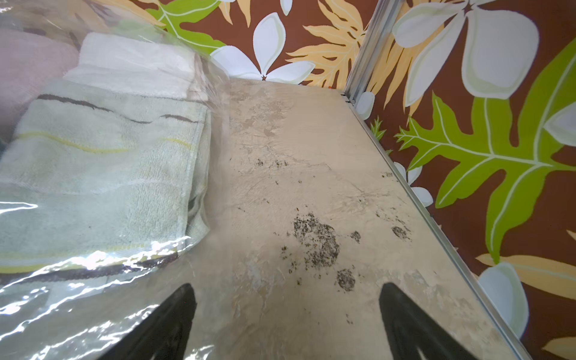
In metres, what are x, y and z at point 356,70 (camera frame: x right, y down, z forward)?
(0.166, -0.242, 0.478)

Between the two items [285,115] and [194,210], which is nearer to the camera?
[194,210]

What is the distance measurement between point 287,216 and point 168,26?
15.27 inches

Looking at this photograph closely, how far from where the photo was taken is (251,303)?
0.165 metres

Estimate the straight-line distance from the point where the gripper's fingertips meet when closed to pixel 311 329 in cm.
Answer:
9.3

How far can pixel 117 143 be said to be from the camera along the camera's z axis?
0.198m

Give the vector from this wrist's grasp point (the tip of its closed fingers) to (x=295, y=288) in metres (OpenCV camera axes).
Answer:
(0.007, 0.039, 0.084)

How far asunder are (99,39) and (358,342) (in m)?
0.475

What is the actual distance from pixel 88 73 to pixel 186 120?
0.137 metres

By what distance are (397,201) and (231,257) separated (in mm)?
224

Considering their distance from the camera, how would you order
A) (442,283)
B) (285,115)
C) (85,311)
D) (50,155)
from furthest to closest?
(285,115), (442,283), (50,155), (85,311)

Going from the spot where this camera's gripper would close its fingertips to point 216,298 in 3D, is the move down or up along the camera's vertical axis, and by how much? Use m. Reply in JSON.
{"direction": "down", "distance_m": 0.038}

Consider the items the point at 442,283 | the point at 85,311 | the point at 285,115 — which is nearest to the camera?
the point at 85,311

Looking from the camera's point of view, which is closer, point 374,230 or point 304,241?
point 304,241

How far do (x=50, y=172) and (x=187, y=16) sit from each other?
1.068 feet

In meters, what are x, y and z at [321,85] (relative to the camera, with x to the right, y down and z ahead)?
(0.086, -0.219, 0.503)

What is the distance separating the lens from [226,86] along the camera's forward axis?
0.375 meters

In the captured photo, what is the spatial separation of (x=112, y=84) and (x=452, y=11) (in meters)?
0.487

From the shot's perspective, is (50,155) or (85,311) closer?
(85,311)

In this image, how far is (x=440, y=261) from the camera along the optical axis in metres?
0.229

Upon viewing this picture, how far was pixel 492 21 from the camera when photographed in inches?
10.05

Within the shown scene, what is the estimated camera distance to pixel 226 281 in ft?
0.562

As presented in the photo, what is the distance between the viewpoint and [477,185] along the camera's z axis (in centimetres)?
27.4

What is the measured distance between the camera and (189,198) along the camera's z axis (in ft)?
0.602

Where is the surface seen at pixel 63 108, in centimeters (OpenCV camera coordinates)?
(-22.4, -6.6, 20.2)

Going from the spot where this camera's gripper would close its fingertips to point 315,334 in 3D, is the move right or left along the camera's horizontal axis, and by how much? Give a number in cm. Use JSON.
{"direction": "right", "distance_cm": 2.2}

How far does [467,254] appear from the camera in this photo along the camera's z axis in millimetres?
289
